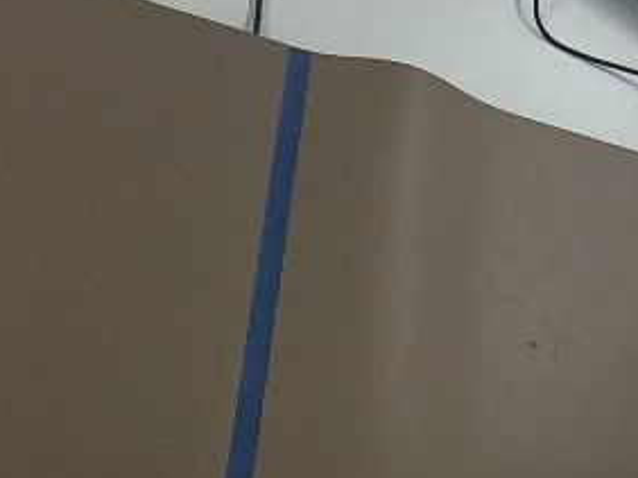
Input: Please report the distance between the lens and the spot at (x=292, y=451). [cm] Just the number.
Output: 40.0
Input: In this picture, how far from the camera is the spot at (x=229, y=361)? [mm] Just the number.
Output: 409
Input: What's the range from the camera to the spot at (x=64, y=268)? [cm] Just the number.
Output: 40.6
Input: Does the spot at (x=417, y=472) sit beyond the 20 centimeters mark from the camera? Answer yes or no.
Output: Yes.
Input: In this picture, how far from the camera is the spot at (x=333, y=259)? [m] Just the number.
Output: 0.441
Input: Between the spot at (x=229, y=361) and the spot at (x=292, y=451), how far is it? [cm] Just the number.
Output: 4.3
